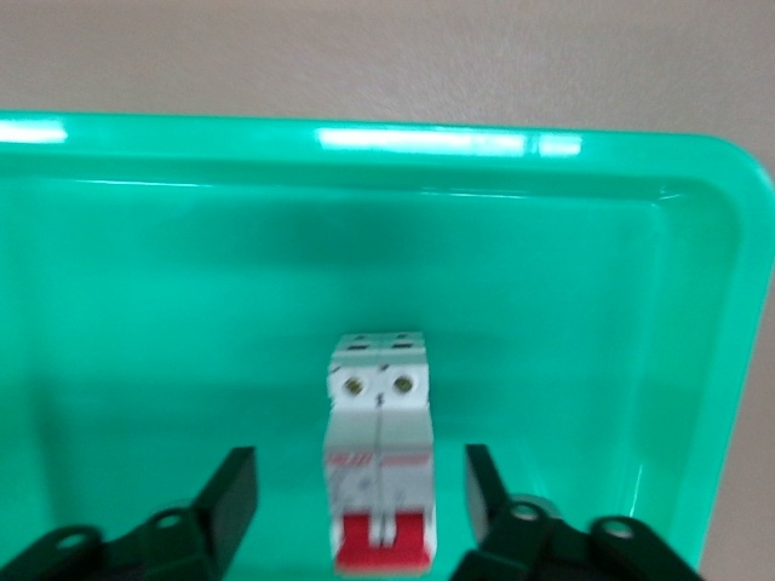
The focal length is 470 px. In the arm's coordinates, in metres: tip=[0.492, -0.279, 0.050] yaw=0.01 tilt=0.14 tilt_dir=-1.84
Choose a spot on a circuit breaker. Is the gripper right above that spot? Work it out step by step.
Circuit breaker: at (378, 448)
Where the gripper would land: (359, 462)
Gap right in the picture ≈ 0.007 m
Gap up in the picture ≈ 0.013 m
Picture right, in the arm's axes = (cos(yaw), sin(yaw)) = (cos(0.01), sin(0.01)) = (1.000, 0.010)
Picture up, in the arm's axes = (-sin(yaw), cos(yaw)) = (-0.010, 1.000)
Move = gap right × picture right + gap up × picture up = 0.007 × (1.000, 0.010) + 0.013 × (-0.010, 1.000) = (0.007, 0.013) m
New position = tip + move = (0.492, -0.279) + (0.007, 0.013) = (0.499, -0.266) m
Length of the move = √(0.007² + 0.013²) = 0.015 m
Lined up (within 0.02 m)? 0.015 < 0.02, so yes
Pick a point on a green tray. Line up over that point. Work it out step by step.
Green tray: at (579, 272)
Where the gripper would land: (359, 462)
Gap right in the picture ≈ 0.089 m
Gap up in the picture ≈ 0.057 m
Picture right, in the arm's axes = (cos(yaw), sin(yaw)) = (cos(0.01), sin(0.01)) = (1.000, 0.010)
Picture up, in the arm's axes = (-sin(yaw), cos(yaw)) = (-0.010, 1.000)
Move = gap right × picture right + gap up × picture up = 0.089 × (1.000, 0.010) + 0.057 × (-0.010, 1.000) = (0.088, 0.058) m
New position = tip + move = (0.492, -0.279) + (0.088, 0.058) = (0.580, -0.221) m
Length of the move = √(0.088² + 0.058²) = 0.105 m
Lined up already (within 0.02 m)? 0.105 ≥ 0.02, so no
